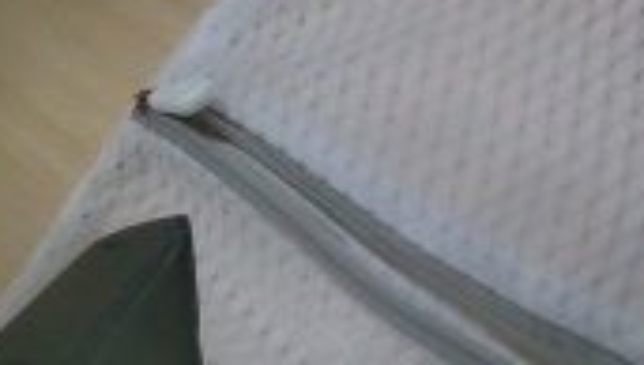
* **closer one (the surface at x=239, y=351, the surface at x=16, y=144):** The surface at x=239, y=351
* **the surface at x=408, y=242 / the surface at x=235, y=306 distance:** 4 centimeters
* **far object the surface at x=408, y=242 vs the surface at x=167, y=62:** The surface at x=167, y=62
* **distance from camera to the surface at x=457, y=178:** 17 centimeters
